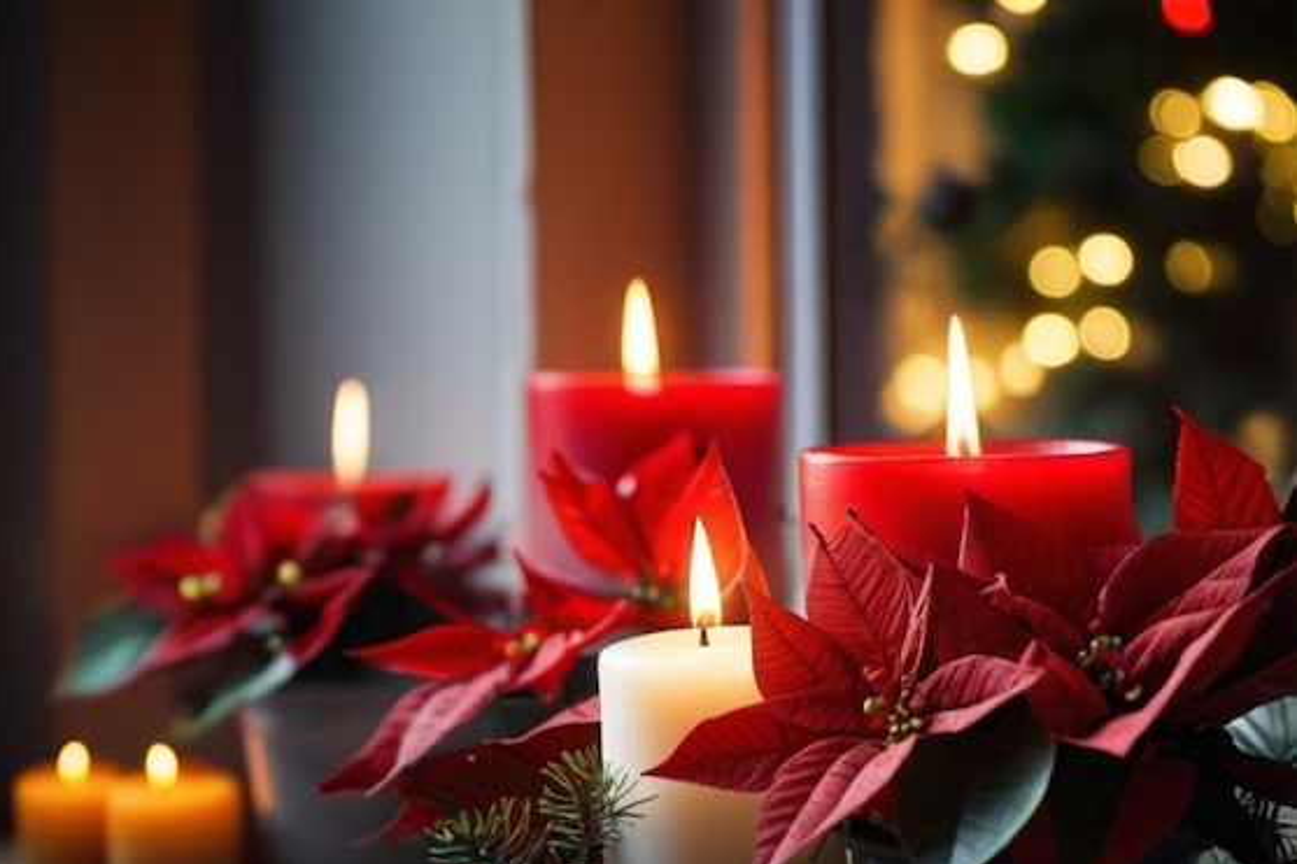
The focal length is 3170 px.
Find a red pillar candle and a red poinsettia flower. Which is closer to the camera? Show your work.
Red pillar candle: pixel (944, 483), depth ≈ 95.6 cm
Red poinsettia flower: pixel (273, 588), depth ≈ 121.8 cm
Compare the depths: 95.6 < 121.8
Answer: red pillar candle
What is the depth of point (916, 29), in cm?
127.4
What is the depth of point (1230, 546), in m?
0.93
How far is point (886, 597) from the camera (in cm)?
93.0
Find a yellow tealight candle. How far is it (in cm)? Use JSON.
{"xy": [175, 834], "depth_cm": 121.2}
